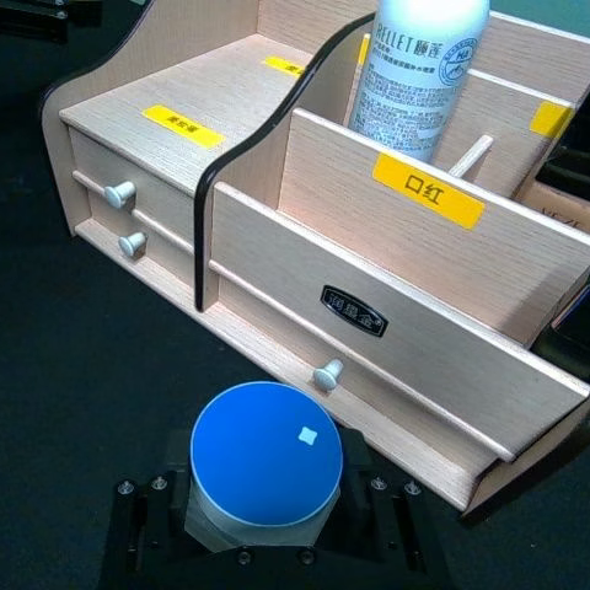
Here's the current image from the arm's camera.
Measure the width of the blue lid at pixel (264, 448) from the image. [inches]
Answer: Just about 1.8 inches.
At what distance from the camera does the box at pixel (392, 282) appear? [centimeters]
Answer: Close to 17.8 centimeters.
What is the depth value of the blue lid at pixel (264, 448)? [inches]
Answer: It's 5.9 inches away.
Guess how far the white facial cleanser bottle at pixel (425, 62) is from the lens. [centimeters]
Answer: It's about 19.1 centimeters away.
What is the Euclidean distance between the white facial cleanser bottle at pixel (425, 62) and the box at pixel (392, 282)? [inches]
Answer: About 3.6 inches apart.
